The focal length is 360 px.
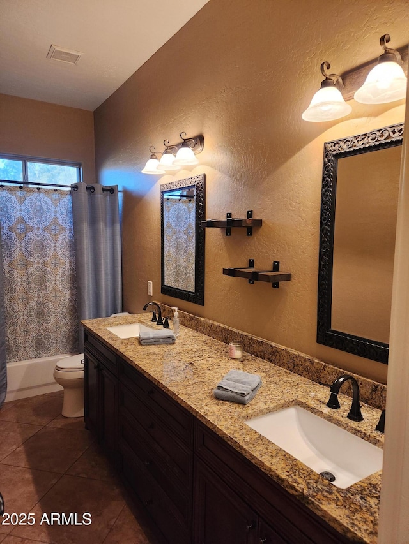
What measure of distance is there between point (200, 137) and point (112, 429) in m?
1.91

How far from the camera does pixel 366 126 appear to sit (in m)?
1.35

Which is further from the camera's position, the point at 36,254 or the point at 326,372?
the point at 36,254

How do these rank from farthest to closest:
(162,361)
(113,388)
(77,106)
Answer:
(77,106) → (113,388) → (162,361)

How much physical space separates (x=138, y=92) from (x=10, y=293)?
213cm

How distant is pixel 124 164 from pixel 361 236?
103 inches

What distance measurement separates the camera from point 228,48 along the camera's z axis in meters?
2.04

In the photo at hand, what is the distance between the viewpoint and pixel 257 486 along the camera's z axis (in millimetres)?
1046

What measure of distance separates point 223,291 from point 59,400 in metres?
2.21

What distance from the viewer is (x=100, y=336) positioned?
2.27 meters

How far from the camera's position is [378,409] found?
131 centimetres

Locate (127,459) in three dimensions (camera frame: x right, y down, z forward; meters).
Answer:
(-0.43, 1.05, 2.02)

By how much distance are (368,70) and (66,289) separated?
3.14 metres

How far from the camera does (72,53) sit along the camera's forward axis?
2777 mm

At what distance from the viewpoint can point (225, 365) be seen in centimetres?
176

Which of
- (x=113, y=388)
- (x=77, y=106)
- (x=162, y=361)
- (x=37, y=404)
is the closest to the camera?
(x=162, y=361)

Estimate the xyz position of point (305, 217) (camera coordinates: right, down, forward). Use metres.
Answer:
(0.45, -0.24, 1.63)

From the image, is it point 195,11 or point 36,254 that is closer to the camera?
point 195,11

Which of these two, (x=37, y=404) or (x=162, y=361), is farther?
(x=37, y=404)

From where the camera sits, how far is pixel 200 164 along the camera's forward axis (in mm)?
2355

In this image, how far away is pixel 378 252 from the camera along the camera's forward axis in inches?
52.1

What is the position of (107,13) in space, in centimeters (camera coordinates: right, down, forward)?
(-62, -164, 231)

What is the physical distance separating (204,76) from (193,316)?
5.03 ft
